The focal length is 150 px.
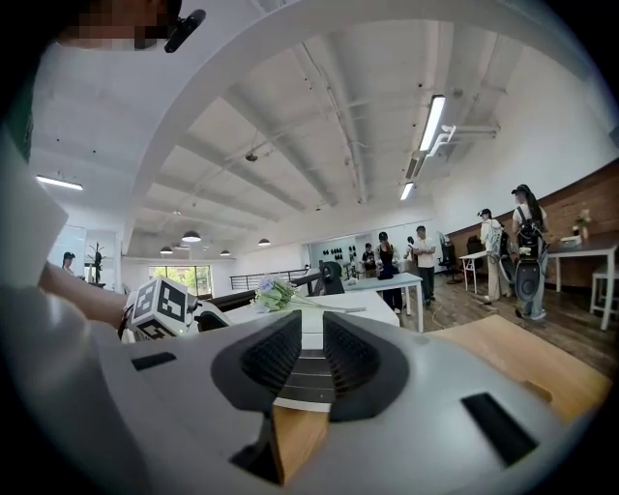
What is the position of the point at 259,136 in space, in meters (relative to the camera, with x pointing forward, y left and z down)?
(2.390, 1.020, -2.071)

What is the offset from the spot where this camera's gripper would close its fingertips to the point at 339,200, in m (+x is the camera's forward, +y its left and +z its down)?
(5.570, -1.129, -1.753)

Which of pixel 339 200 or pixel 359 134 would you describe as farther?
pixel 339 200

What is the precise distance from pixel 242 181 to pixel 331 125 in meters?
2.88

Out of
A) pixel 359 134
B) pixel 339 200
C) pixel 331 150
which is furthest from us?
pixel 339 200

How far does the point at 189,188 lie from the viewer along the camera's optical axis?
3399mm

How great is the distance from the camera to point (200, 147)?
7.566 ft

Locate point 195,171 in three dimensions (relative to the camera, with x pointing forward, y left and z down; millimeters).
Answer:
(2942, 2981, -1832)

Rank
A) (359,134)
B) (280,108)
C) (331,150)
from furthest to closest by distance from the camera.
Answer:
1. (331,150)
2. (359,134)
3. (280,108)

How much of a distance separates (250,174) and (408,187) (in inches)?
177.41

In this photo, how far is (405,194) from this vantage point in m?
4.11

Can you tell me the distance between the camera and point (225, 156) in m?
2.78

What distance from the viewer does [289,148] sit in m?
2.90

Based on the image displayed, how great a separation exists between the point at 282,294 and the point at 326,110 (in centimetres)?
283.5

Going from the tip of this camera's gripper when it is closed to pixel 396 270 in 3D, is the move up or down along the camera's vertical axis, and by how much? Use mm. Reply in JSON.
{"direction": "down", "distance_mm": 434}

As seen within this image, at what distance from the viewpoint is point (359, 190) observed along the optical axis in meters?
4.67

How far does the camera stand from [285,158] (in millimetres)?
2974

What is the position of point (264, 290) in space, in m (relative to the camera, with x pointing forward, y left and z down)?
(0.355, 0.122, 0.123)

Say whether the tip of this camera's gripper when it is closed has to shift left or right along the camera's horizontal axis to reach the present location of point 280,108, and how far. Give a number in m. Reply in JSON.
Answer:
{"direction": "left", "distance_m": 0.507}

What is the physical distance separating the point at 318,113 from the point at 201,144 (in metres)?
2.41

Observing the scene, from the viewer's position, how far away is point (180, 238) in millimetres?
5430

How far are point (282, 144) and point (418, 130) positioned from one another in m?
2.84

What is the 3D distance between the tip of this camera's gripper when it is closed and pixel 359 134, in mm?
3460

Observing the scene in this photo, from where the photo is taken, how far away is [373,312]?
0.26 meters

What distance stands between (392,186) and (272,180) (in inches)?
162.80

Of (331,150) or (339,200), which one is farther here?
(339,200)
